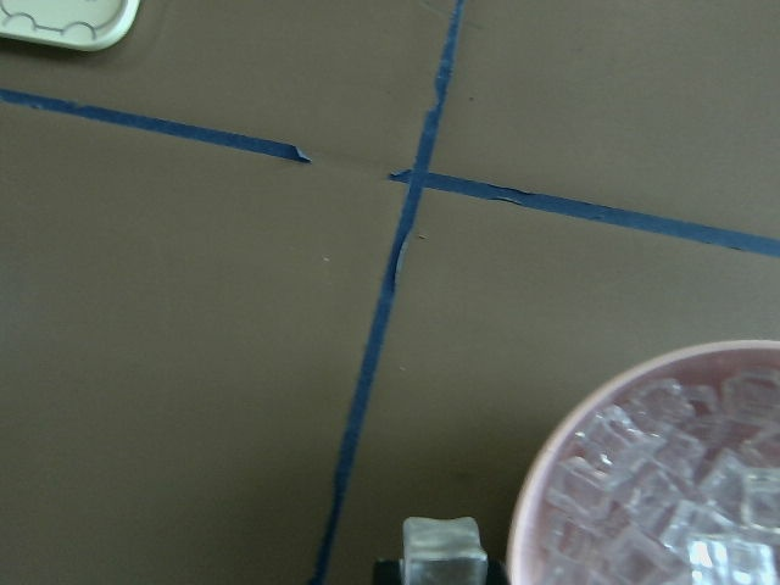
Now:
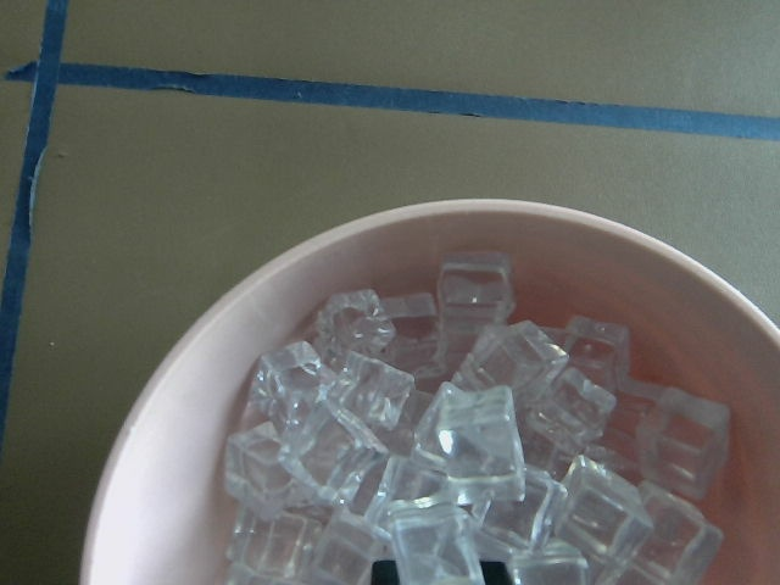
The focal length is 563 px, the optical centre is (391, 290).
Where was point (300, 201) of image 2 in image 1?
[593, 294]
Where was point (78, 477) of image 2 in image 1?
[408, 467]
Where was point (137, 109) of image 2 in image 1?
[479, 211]
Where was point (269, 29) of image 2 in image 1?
[584, 165]
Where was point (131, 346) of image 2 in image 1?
[456, 381]
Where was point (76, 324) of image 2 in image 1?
[418, 359]
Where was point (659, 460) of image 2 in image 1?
out of view
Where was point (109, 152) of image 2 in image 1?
[455, 240]
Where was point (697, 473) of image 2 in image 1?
out of view
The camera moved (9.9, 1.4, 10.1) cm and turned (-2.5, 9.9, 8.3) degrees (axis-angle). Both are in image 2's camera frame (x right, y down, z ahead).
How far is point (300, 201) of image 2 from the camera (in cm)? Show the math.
Same point in image 1: (593, 294)
Lens distortion: small
With the camera's turn undone = (593, 294) rotated by (2.5, -9.9, -8.3) degrees = (486, 249)
Parallax in x = 486 − 300 = 186 px
Pixels from centre = 486 − 391 = 95 px
Depth = (focal length × move right − pixels from centre × move ahead) / parallax = (563 × 9.9 − 95 × 10.1) / 186 = (5573.7 − 959.5) / 186 = 4614.2 / 186 = 24.8 cm
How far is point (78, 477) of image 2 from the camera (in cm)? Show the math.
Same point in image 1: (408, 467)
Lens distortion: small
With the camera's turn undone = (408, 467) rotated by (2.5, -9.9, -8.3) degrees = (335, 444)
Parallax in x = 335 − 78 = 257 px
Pixels from centre = 335 − 391 = -56 px
Depth = (focal length × move right − pixels from centre × move ahead) / parallax = (563 × 9.9 − (-56) × 10.1) / 257 = (5573.7 − (-565.6)) / 257 = 6139.3 / 257 = 23.9 cm
